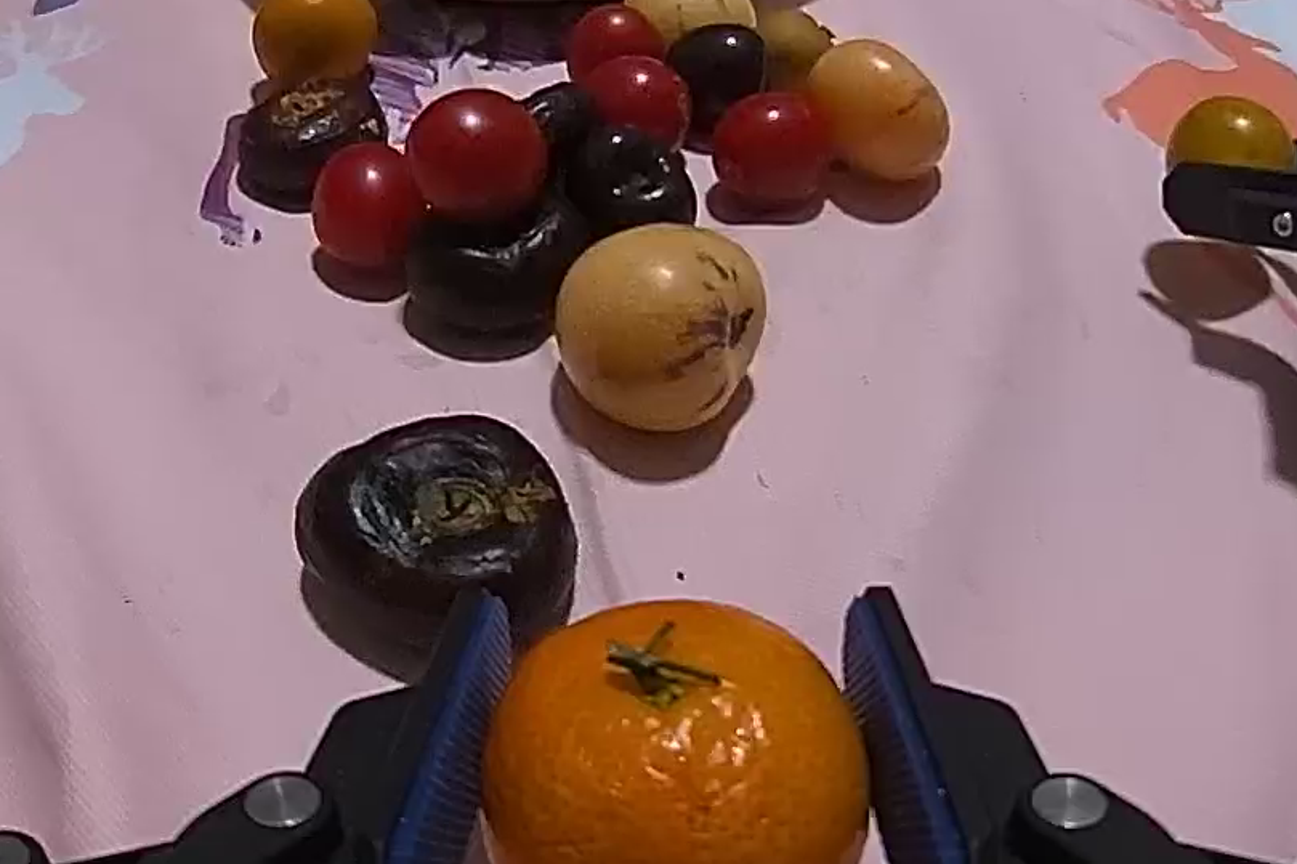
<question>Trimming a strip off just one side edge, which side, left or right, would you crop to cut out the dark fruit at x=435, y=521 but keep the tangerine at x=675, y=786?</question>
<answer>left</answer>
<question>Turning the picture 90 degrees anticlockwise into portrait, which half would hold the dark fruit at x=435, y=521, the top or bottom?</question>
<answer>bottom</answer>
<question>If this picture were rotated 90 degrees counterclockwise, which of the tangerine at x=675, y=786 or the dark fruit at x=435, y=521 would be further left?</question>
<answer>the dark fruit</answer>
